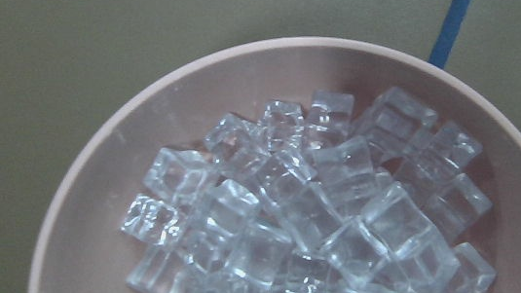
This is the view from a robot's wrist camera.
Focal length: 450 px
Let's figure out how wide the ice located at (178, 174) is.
0.027m
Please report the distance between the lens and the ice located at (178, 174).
0.208m
